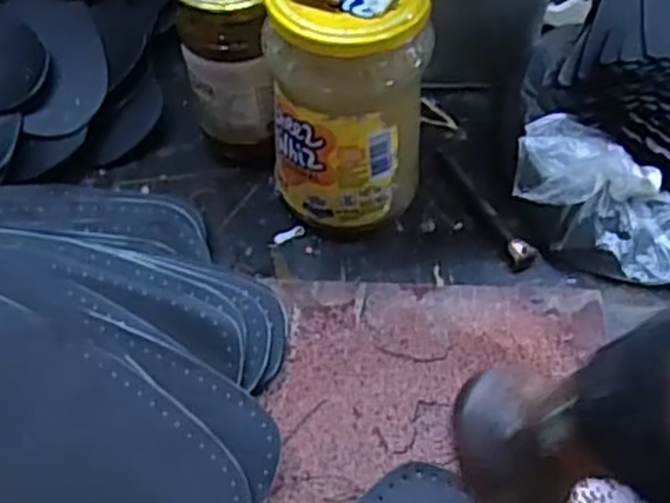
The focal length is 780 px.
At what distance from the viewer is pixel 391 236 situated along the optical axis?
1.418 feet

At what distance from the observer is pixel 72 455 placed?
0.32 m

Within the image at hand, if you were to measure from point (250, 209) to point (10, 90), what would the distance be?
155 mm

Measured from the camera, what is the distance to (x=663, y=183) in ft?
1.32

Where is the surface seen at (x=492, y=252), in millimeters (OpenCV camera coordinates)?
(85, 0, 421)

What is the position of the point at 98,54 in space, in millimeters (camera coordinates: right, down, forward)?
(-141, -117, 473)

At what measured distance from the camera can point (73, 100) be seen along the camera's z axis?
18.11 inches

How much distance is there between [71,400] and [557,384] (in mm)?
212

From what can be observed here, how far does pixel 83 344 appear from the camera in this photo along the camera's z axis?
0.33m

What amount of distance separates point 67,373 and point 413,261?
18.7cm

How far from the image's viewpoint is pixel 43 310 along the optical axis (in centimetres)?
33.9

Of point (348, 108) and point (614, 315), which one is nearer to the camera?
point (348, 108)

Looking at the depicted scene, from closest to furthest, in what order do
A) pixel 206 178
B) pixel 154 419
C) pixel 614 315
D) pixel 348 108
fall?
pixel 154 419
pixel 348 108
pixel 614 315
pixel 206 178

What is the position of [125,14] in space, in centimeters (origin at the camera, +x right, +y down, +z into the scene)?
(-13.0, -14.6, 48.9)

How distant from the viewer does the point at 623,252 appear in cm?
39.3

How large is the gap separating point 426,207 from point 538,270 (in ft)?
0.23

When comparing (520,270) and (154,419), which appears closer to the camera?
(154,419)

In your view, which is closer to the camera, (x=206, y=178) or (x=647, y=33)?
(x=647, y=33)

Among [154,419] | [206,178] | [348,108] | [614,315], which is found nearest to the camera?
[154,419]

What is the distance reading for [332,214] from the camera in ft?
1.36

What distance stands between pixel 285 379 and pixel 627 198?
19.7cm

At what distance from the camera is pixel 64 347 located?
1.089 feet
